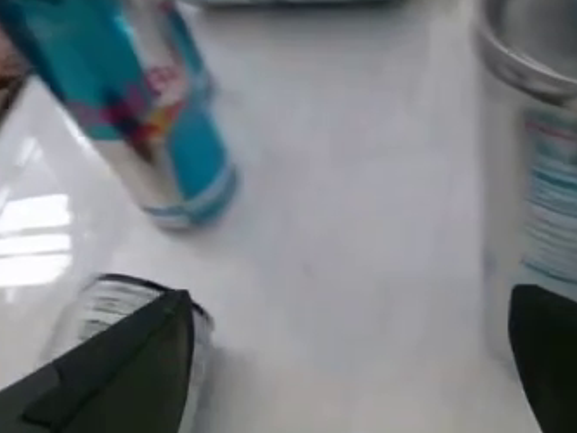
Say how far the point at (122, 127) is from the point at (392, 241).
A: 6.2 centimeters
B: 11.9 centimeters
B

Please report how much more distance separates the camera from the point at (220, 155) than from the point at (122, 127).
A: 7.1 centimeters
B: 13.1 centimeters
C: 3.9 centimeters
C

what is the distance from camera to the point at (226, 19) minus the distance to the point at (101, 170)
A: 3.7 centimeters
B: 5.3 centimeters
B

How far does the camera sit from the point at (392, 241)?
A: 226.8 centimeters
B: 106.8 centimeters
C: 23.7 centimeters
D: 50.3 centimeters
C

